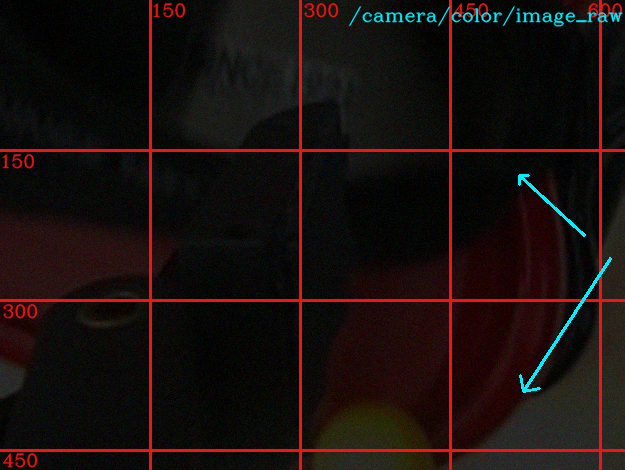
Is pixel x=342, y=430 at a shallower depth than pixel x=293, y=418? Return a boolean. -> False
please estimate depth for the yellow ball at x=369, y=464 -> 8.3 inches
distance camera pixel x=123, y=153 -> 7.8 inches
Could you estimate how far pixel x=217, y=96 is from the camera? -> 8.2 inches
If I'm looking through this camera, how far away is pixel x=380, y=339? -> 9.3 inches
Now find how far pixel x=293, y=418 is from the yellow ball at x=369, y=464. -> 5.1 inches
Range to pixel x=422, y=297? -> 9.2 inches
